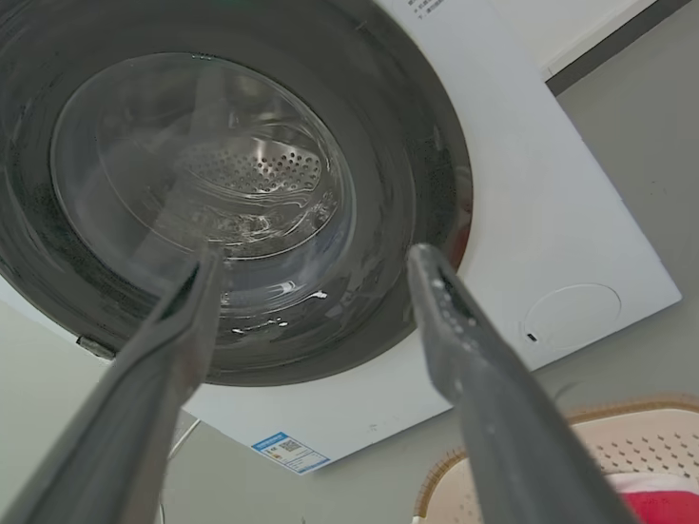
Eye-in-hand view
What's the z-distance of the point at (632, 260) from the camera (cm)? Maybe 52.5 cm.
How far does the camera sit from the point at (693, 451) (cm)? Its depth is about 42.7 cm.
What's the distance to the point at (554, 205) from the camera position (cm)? Close to 47.4 cm.
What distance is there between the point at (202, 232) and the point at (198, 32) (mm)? About 250 mm apart.
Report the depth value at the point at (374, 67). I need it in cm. That's 33.3 cm.
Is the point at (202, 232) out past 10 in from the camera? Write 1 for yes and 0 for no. 1
